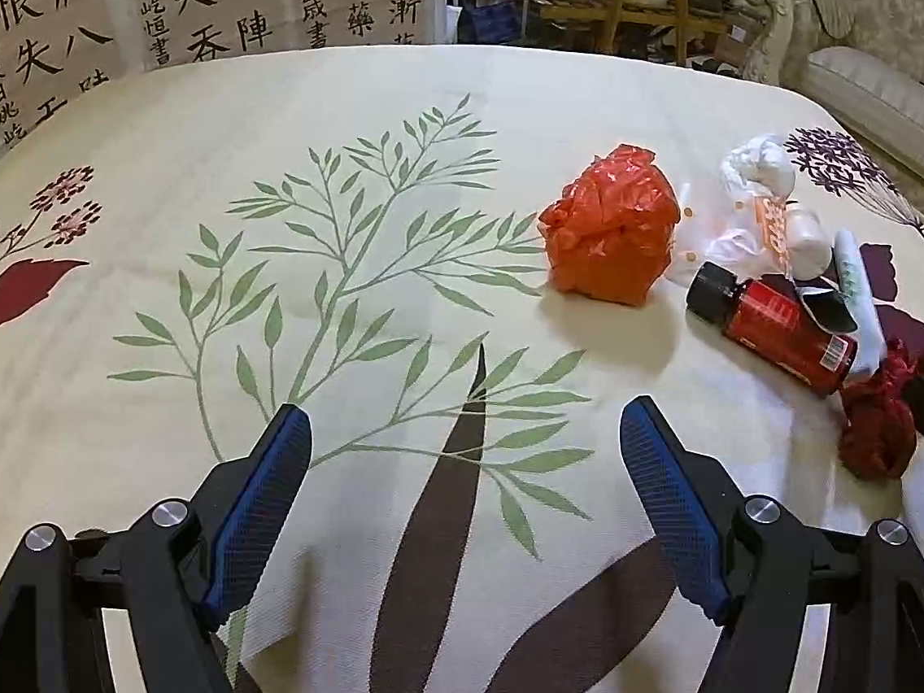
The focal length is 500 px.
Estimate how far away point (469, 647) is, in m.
0.102
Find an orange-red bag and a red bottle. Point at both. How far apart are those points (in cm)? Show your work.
Orange-red bag: pixel (609, 226), depth ≈ 16.4 cm
Red bottle: pixel (753, 314), depth ≈ 16.1 cm
Difference in the image plane ≈ 6.4 cm
Depth difference = 16.4 - 16.1 = 0.3 cm
Total distance = √(difference in the image plane² + depth difference²) = √(6.4² + 0.3²) = 6.4 cm
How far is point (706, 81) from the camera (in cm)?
36.2
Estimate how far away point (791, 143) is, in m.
0.292
